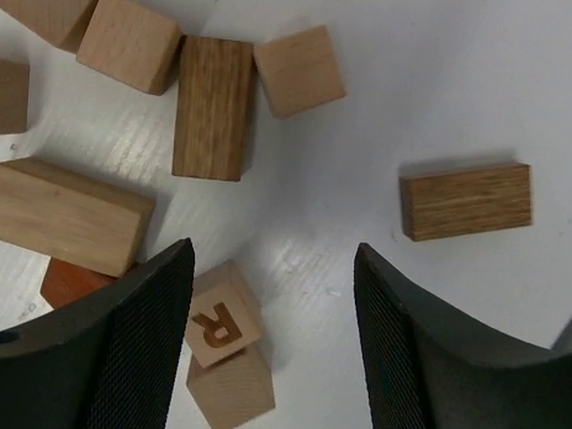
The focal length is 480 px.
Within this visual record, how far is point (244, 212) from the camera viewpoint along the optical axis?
228mm

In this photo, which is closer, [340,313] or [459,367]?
[459,367]

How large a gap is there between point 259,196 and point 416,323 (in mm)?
149

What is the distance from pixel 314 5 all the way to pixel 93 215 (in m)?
0.131

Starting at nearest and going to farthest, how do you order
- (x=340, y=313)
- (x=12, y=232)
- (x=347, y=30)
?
(x=12, y=232), (x=347, y=30), (x=340, y=313)

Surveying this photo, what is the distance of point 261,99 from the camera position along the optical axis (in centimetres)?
21.8

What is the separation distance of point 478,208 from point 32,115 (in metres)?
0.206

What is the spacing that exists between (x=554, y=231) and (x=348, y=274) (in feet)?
0.356

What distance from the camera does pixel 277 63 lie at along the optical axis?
0.614 feet

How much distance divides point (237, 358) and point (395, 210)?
0.330 ft

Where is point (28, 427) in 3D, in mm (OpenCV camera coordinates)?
(-32, 26, 61)

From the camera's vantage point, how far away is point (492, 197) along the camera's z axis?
22.3 centimetres

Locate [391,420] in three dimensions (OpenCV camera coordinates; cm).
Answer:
(2.0, 4.0, 9.4)

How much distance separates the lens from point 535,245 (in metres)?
0.245

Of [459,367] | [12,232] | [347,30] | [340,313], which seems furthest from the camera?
[340,313]

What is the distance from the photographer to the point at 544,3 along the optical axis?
8.68 inches

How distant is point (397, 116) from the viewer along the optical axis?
0.225 m

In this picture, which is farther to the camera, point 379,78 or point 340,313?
point 340,313

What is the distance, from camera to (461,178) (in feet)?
0.720

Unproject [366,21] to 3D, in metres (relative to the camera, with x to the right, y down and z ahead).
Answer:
(0.037, -0.088, 0.215)

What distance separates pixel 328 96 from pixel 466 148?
0.269 ft

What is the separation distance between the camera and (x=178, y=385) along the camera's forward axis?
24.2cm

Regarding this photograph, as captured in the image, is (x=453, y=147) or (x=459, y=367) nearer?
(x=459, y=367)
